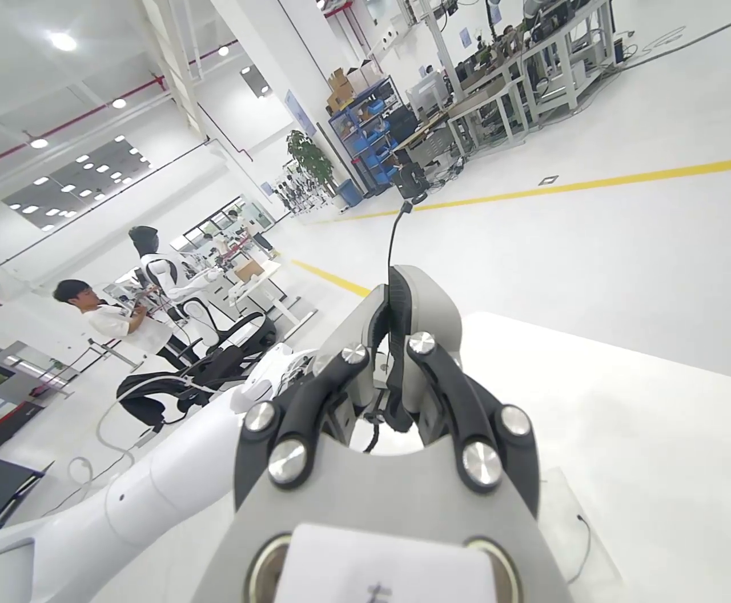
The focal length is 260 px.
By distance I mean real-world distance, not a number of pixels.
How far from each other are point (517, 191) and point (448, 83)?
2585 mm

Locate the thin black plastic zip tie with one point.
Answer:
(392, 245)

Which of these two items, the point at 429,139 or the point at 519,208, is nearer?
the point at 519,208

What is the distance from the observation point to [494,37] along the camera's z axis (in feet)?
10.956

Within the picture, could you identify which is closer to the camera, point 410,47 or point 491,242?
point 491,242

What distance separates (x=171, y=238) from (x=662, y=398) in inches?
305.74

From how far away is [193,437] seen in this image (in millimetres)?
265

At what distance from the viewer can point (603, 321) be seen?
1.151m

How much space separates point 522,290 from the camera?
1527 mm

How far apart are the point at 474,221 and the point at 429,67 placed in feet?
10.618

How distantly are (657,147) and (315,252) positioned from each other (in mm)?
4346

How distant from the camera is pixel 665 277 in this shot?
3.738ft

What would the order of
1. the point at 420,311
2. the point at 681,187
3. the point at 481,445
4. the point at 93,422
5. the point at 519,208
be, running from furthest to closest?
the point at 93,422 → the point at 519,208 → the point at 681,187 → the point at 420,311 → the point at 481,445

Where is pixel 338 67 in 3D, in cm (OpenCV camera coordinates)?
(-89.4, -394.3, 467.5)

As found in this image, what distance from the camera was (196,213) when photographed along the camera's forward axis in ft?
20.100

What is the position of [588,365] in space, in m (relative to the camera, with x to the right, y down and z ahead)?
(0.329, 0.137, 0.416)

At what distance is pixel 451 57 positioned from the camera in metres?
3.949

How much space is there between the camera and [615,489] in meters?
0.301
